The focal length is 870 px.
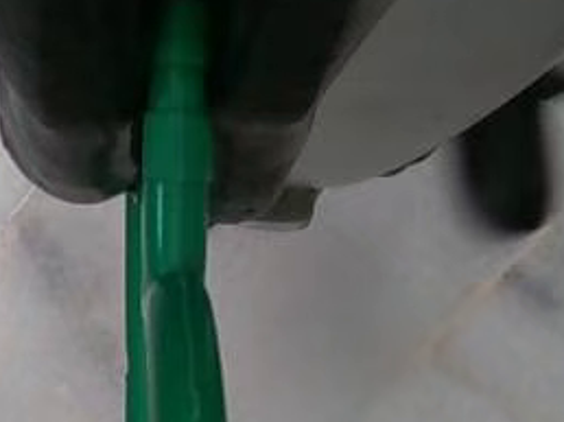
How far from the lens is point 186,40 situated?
0.225 ft

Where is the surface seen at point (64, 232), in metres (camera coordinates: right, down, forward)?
(-0.147, 0.014, 0.576)

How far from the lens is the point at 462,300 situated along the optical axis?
2.083 feet

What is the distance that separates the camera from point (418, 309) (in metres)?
0.625

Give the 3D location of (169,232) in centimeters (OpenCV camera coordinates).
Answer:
(-0.9, 0.2, 7.0)

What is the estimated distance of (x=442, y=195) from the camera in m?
0.636

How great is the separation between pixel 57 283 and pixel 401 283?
237 millimetres

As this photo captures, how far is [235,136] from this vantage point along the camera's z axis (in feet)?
0.252

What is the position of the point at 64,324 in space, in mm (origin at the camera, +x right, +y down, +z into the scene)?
(-147, 77, 573)

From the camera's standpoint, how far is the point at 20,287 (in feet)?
1.863

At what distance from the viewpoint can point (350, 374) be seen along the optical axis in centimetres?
61.0

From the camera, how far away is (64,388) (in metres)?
0.569

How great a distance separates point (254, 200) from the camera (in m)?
0.087
